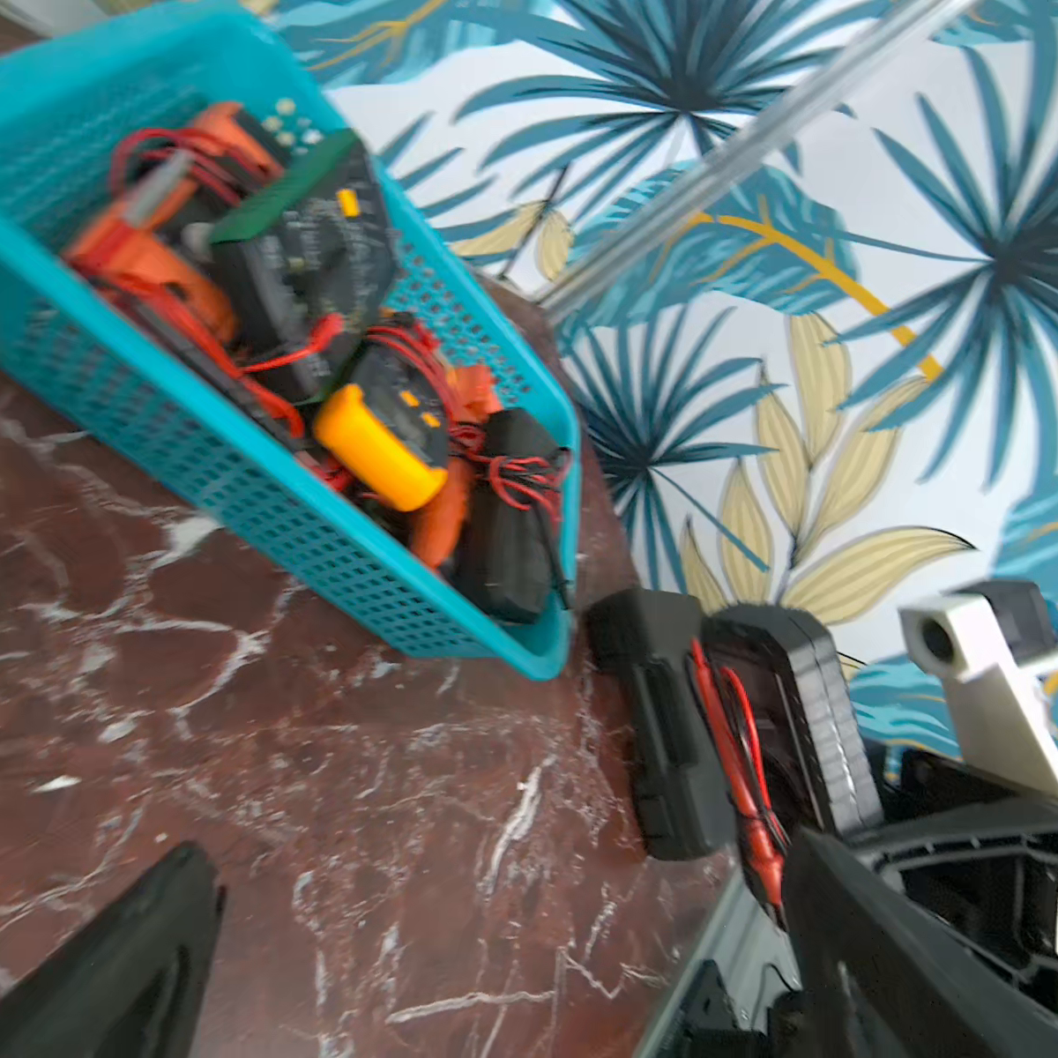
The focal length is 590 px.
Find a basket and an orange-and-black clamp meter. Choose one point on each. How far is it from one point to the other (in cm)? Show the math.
Basket: pixel (13, 137), depth ≈ 22.1 cm
Orange-and-black clamp meter: pixel (383, 428), depth ≈ 30.0 cm
Difference across the image ≈ 15.2 cm
Depth difference = 30.0 - 22.1 = 7.9 cm
Total distance = √(difference across the image² + depth difference²) = √(15.2² + 7.9²) = 17.1 cm
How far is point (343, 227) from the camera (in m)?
0.320
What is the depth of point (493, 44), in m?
0.512
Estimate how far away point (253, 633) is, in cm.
32.8
